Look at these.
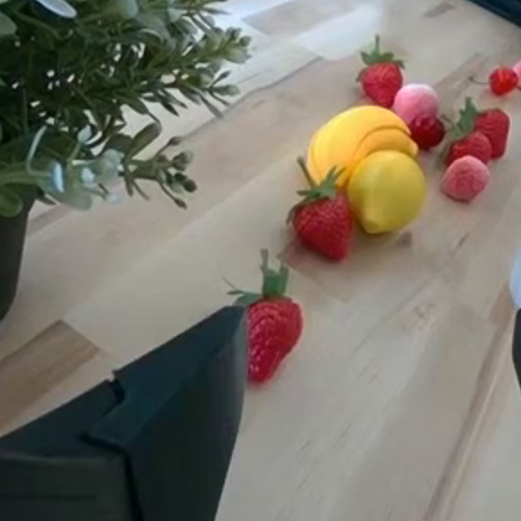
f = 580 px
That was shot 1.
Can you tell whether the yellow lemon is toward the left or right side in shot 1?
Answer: right
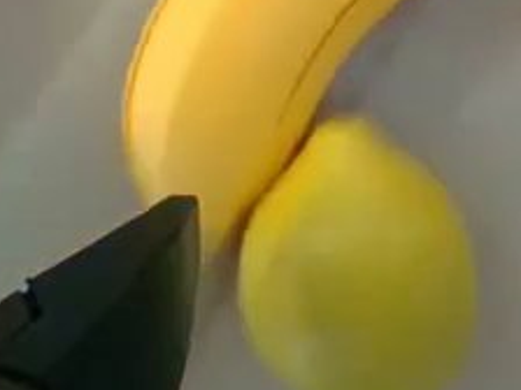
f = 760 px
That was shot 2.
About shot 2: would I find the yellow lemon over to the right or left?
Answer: right
